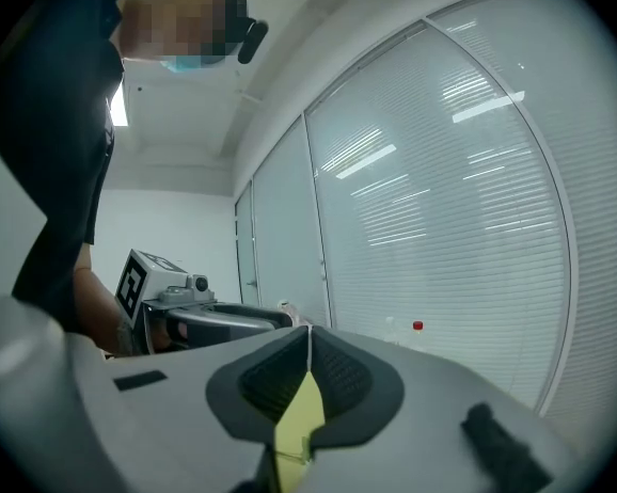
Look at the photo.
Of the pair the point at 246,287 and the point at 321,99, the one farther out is the point at 246,287.
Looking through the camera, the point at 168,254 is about 2.02m away.
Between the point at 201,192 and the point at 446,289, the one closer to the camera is the point at 446,289.
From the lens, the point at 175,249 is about 2.10m away.
